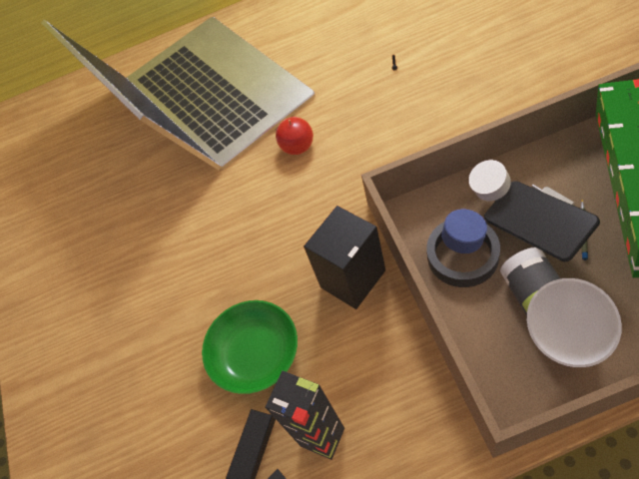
Q: What's the distance from my viewpoint to the cap at [489, 181], in cm? Just the number.
A: 87.3
Q: The bowl at [574, 322] closer than 60 centimetres to the lens?
A: nope
Q: In this picture, how far from the camera is the laptop at [204, 91], in cm? Just the number.
A: 113.5
Q: I want to know how far the bowl at [574, 322] is from the cap at [489, 181]. In cm, please. Just the number.
A: 22.9
Q: Which is closest to the camera between the box at [345, 256] and the point at [586, 152]?
A: box at [345, 256]
Q: what depth is the point at [276, 99] at
In cm, please. Just the number.
A: 109.4
